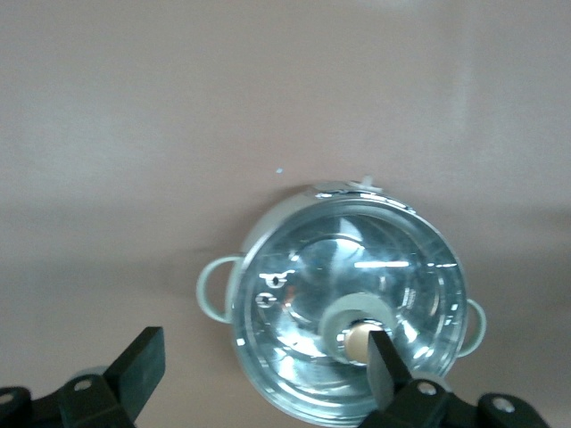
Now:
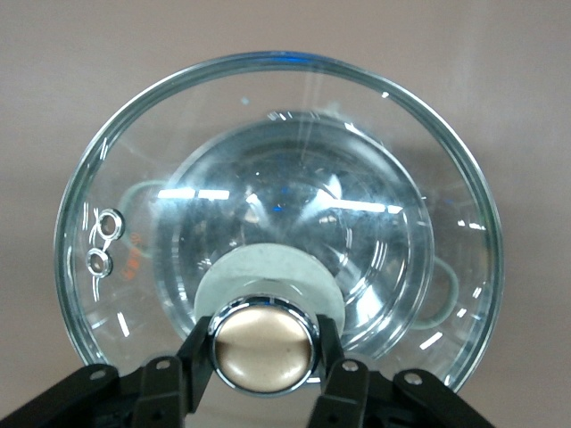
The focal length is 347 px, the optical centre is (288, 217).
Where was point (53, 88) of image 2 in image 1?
[110, 175]
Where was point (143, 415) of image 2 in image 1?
on the gripper
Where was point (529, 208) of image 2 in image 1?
[526, 237]
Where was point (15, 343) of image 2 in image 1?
hidden
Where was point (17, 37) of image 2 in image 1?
[79, 135]
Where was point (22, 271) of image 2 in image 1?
[87, 339]
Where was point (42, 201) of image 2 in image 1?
[103, 273]
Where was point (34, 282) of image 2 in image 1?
[98, 347]
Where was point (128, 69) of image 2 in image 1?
[176, 153]
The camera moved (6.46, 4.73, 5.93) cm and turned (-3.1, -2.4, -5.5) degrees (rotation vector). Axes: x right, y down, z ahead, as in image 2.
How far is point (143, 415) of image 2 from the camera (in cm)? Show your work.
Match in image 1: it moves with the camera, so can't triangulate
Estimated depth ≈ 8.4 cm
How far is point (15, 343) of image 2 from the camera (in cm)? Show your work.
Match in image 1: hidden, so can't triangulate
Estimated depth ≈ 44.5 cm
